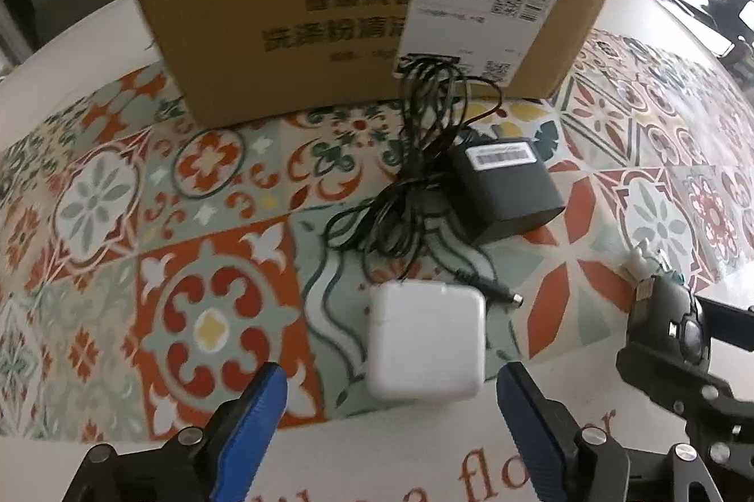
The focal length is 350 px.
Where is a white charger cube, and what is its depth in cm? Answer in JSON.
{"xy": [428, 335], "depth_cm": 12.5}
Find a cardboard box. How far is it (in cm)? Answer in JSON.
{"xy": [274, 3], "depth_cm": 11.1}
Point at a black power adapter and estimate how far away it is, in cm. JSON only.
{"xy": [501, 192], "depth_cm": 14.3}
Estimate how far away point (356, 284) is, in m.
0.159
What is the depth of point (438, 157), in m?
0.153
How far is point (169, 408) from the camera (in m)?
0.134
